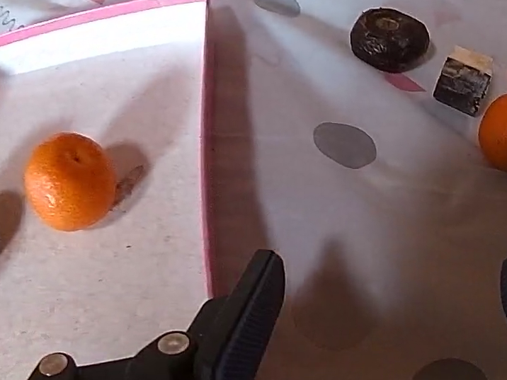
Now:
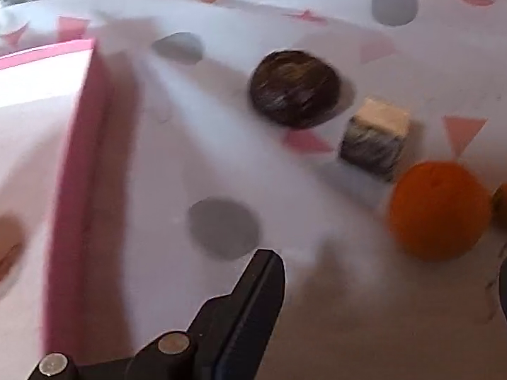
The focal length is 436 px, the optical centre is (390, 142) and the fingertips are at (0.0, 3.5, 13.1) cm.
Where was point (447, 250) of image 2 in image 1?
out of view
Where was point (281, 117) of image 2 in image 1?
[380, 62]
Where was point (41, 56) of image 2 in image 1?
[149, 6]
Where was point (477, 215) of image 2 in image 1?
out of view
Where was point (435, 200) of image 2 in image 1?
out of view
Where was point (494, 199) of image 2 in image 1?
out of view
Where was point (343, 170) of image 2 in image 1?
[437, 104]
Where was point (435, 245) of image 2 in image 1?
out of view
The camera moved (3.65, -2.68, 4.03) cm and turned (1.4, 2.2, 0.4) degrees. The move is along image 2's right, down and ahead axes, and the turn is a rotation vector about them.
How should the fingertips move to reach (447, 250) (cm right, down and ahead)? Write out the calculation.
Match in image 1: out of view, so can't triangulate
Depth: about 15.9 cm
Right of the camera: about 2.2 cm
Down from the camera: about 4.1 cm
Offset = (right, down, depth) - fingertips = (2.2, 4.1, 15.9) - (0.0, 3.5, 13.1) = (2.2, 0.6, 2.8) cm
Between the fingers? no
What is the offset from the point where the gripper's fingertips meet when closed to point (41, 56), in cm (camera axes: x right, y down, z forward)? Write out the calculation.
Match in image 1: (149, 6)
Lens distortion: too large to triangulate
Depth: about 17.4 cm
Right of the camera: about -18.7 cm
Down from the camera: about -4.6 cm
Offset = (right, down, depth) - fingertips = (-18.7, -4.6, 17.4) - (0.0, 3.5, 13.1) = (-18.7, -8.1, 4.3) cm
Between the fingers? no
